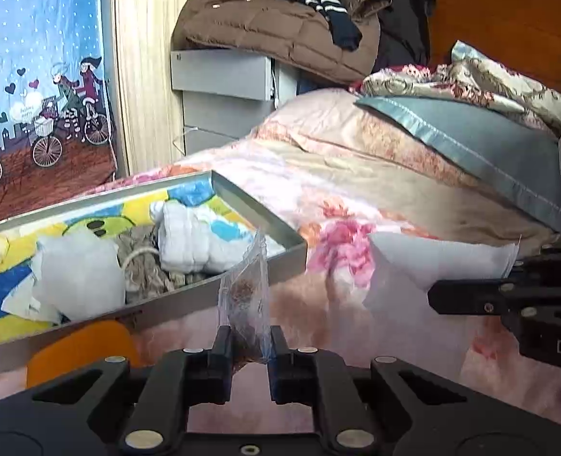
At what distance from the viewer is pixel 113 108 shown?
1015 millimetres

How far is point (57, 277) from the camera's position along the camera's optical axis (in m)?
0.28

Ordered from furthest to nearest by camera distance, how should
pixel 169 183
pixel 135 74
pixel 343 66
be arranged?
pixel 135 74
pixel 343 66
pixel 169 183

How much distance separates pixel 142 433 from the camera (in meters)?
0.06

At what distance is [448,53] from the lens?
0.86m

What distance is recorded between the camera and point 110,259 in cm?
30.5

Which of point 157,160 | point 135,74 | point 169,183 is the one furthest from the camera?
point 157,160

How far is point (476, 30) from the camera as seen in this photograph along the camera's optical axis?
777 mm

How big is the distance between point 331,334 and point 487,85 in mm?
720

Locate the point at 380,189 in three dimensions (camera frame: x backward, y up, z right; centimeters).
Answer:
(-59.0, 6.6, 16.8)

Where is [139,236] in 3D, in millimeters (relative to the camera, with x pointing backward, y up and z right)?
(-355, -8, -147)

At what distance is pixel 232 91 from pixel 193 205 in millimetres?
556

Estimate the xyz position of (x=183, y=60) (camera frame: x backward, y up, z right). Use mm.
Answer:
(-1040, 541, -301)

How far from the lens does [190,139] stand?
4.025 feet

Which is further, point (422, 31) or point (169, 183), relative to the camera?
point (422, 31)

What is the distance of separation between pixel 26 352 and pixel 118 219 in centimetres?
25.1

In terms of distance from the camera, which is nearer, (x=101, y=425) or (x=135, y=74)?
(x=101, y=425)

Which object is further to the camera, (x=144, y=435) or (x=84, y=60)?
(x=84, y=60)

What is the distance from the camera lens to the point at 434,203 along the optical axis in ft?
1.81

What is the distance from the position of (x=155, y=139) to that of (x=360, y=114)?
2.428ft

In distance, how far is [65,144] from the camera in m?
0.90

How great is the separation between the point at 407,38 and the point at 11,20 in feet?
3.51

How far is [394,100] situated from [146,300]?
66.8 cm
